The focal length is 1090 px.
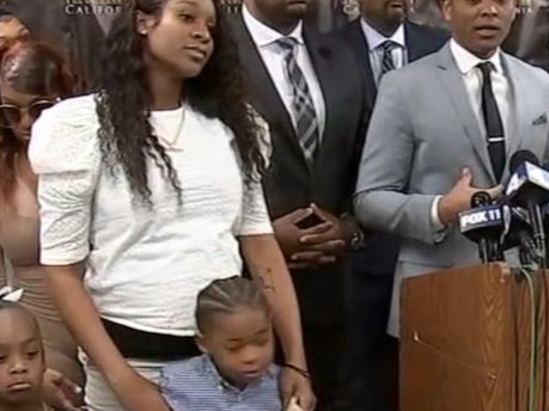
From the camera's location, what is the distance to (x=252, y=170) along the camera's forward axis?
201 cm

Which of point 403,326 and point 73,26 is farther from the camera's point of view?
point 73,26

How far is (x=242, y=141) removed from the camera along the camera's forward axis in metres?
2.00

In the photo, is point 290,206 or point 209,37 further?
point 290,206

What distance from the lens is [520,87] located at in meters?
2.59

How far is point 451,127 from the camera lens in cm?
250

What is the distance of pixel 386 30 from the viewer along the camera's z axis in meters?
3.37

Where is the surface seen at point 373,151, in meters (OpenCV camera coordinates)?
(0.23, -0.13, 2.56)

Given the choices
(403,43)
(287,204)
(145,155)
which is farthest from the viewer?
(403,43)

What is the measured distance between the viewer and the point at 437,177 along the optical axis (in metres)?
2.52

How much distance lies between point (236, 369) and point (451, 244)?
86 centimetres

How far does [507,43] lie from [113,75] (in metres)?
2.36

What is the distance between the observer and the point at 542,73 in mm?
2667

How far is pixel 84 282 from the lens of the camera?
191cm

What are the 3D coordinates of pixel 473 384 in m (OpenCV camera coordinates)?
(0.35, 0.32, 1.92)

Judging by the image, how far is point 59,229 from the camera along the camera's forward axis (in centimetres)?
185

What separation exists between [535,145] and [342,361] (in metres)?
1.00

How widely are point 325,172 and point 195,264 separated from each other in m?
1.09

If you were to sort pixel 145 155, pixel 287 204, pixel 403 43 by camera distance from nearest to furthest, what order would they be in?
pixel 145 155 → pixel 287 204 → pixel 403 43

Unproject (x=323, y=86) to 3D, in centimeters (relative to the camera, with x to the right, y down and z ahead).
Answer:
(13, -32, 297)

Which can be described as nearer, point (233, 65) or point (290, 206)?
point (233, 65)

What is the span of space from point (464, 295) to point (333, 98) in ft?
3.72

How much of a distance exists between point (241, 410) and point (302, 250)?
90 cm
